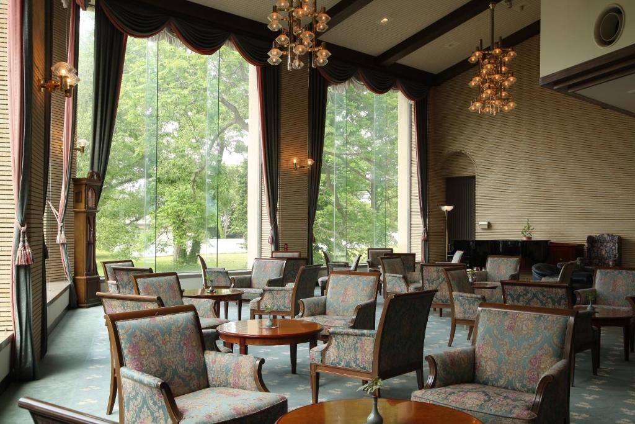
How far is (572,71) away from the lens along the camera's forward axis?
23.4 feet

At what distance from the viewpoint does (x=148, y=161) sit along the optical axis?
436 inches

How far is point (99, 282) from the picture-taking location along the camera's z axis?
371 inches

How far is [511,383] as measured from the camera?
3471 millimetres

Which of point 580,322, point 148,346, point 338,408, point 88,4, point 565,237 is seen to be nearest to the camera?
point 338,408

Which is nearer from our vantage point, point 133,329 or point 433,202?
point 133,329

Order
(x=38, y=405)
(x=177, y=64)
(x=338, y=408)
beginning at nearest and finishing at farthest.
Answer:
(x=38, y=405) < (x=338, y=408) < (x=177, y=64)

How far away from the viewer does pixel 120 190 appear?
35.9ft

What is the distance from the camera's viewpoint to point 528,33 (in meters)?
14.1

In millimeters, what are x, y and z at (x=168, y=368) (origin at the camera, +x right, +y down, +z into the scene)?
(-883, 925, 3275)

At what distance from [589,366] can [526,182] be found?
9.31 metres

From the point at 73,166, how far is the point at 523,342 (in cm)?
826

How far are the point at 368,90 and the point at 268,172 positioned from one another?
14.9 ft

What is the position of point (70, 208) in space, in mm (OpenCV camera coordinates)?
(-4208, -53, 9422)

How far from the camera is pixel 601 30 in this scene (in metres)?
6.76

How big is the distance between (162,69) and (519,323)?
961 centimetres

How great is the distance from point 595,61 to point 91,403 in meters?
6.61

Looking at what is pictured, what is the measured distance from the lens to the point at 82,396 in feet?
15.0

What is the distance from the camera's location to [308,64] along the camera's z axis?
12875mm

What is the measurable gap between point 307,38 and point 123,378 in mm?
4644

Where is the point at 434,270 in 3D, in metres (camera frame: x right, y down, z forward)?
(1.64, 0.83, 7.75)

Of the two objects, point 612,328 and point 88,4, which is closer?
point 612,328

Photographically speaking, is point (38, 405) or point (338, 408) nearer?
point (38, 405)
